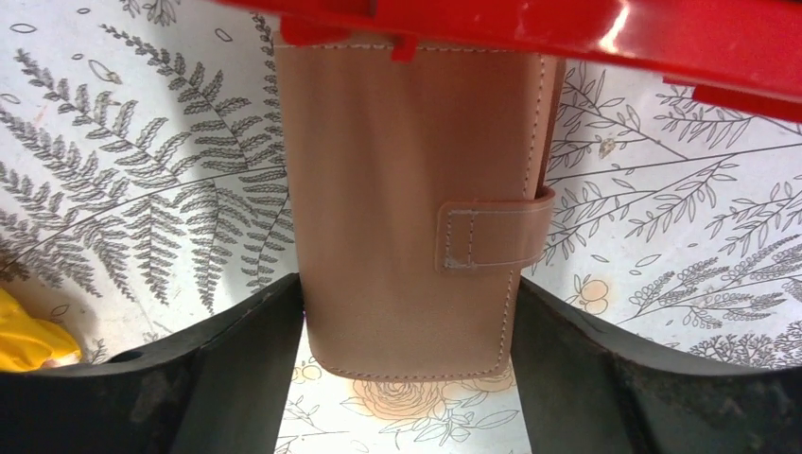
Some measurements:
- Can I get the width of the card holder at (416,136), in centimeters? Digits only.
= 7.2
- depth from camera for the card holder at (416,136)
Use centimeters. Digits only.
= 10.2
